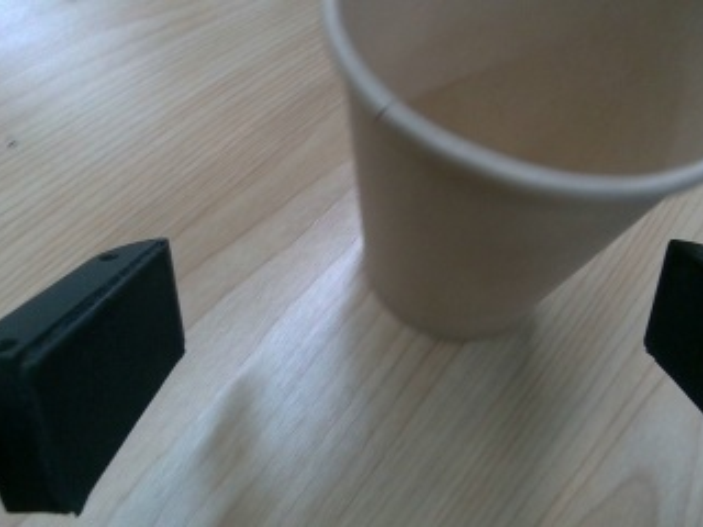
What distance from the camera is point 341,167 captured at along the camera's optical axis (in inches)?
6.48

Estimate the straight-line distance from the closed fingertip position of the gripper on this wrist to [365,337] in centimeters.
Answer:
3.4

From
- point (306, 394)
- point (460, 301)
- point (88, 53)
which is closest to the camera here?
point (460, 301)

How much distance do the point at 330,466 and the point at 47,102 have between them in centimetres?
16.0

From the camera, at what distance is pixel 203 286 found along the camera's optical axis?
0.468 feet

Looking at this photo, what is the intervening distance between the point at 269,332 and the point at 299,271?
2.1 centimetres

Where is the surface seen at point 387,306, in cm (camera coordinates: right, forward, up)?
(1.1, 13.7, -1.2)

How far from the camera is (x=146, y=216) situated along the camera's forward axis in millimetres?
154

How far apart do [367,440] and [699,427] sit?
0.297 feet

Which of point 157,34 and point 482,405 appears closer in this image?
point 482,405

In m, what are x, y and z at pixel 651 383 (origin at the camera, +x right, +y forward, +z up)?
(0.085, 0.129, -0.034)

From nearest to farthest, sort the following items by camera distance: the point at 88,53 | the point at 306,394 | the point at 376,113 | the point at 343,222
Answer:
the point at 376,113 → the point at 306,394 → the point at 343,222 → the point at 88,53

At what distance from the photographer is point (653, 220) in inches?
6.13

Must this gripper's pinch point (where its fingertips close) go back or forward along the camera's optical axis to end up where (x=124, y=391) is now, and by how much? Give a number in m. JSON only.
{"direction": "back", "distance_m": 0.035}

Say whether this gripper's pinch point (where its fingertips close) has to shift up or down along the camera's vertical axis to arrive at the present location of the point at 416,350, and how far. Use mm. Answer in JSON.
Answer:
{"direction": "down", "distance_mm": 22}

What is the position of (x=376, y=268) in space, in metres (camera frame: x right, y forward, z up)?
(0.007, 0.123, -0.001)

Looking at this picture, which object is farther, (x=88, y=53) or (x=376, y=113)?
(x=88, y=53)

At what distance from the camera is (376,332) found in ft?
0.446

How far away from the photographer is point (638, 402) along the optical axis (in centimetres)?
12.6

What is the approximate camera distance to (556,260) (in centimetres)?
8.5

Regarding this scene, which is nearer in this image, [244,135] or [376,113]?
[376,113]

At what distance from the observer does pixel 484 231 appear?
0.248 ft

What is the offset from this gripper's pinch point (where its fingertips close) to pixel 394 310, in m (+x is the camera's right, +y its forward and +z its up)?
(-0.006, 0.023, -0.011)

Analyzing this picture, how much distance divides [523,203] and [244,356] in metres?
0.092

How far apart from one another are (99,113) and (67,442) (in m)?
0.145

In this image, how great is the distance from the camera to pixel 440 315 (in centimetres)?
11.7

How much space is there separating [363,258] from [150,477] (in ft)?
0.261
